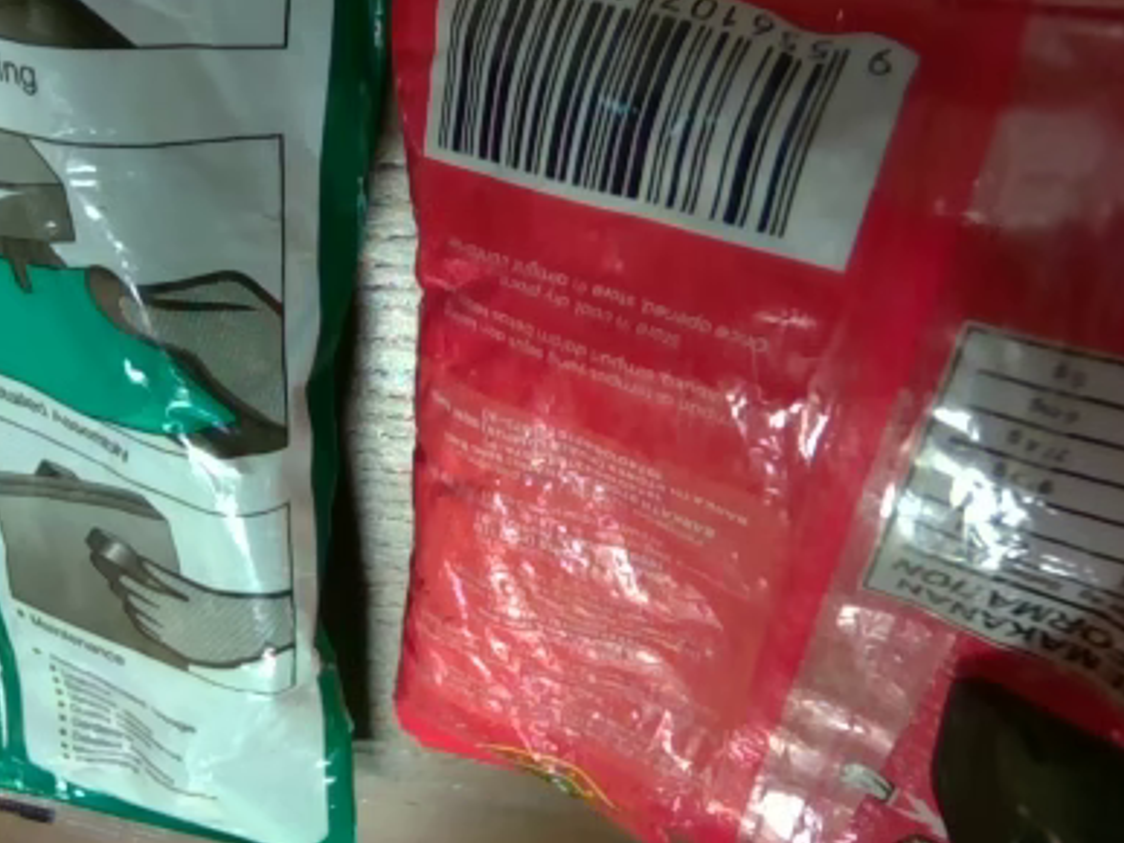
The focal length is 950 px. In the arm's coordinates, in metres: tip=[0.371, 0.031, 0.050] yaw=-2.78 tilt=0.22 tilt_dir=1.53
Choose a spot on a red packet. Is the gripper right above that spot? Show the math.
Red packet: at (678, 556)
Where the gripper would land: (460, 549)
Error right in the image ≈ 0.025 m
Error up in the image ≈ 0.010 m
Image right, in the arm's axes = (cos(yaw), sin(yaw)) = (cos(-2.78), sin(-2.78)) = (-0.935, -0.354)
Image up, in the arm's axes = (-sin(yaw), cos(yaw)) = (0.354, -0.935)
Move = error right · image right + error up · image up = 0.025 · (-0.935, -0.354) + 0.010 · (0.354, -0.935) = (-0.020, -0.018) m
Target = tip + move = (0.371, 0.031) + (-0.020, -0.018) = (0.351, 0.013) m
Length of the move = √((-0.020)² + (-0.018)²) = 0.027 m
Lined up (within 0.02 m)? 0.027 ≥ 0.02, so no
